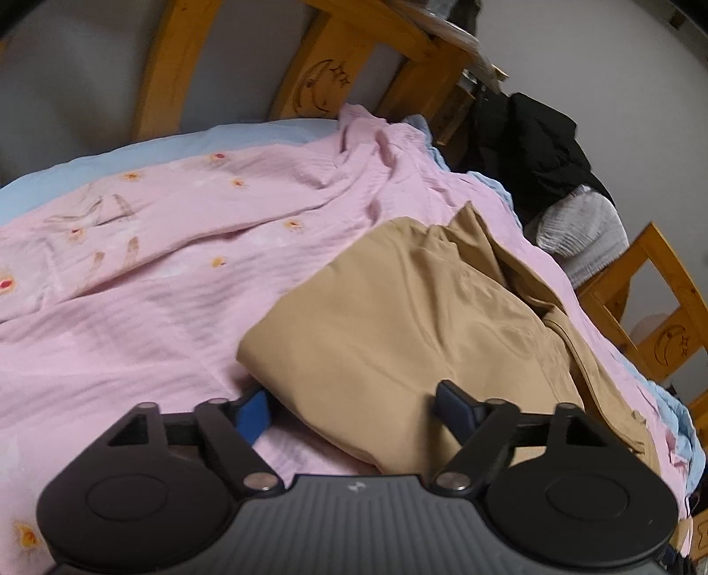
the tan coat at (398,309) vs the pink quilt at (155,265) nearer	the pink quilt
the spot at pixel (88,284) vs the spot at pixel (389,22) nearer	the spot at pixel (88,284)
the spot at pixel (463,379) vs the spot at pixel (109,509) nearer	the spot at pixel (109,509)
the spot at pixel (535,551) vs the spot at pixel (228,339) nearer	the spot at pixel (535,551)
